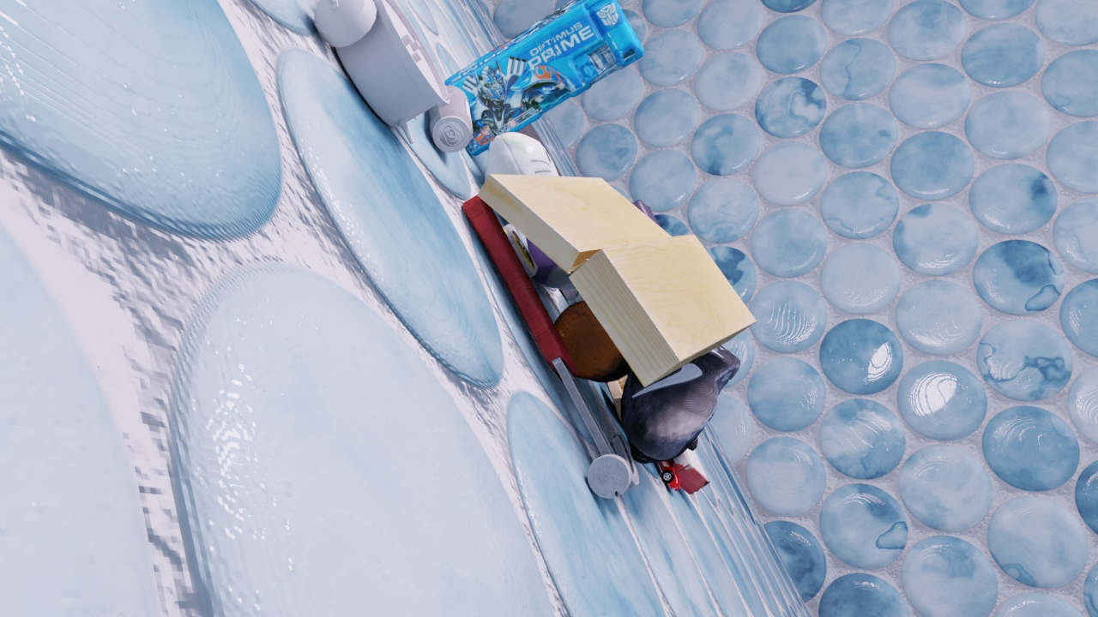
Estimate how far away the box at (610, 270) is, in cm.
81.0
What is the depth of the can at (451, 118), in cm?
83.0
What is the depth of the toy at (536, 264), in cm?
95.2
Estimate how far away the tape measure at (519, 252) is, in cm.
87.1
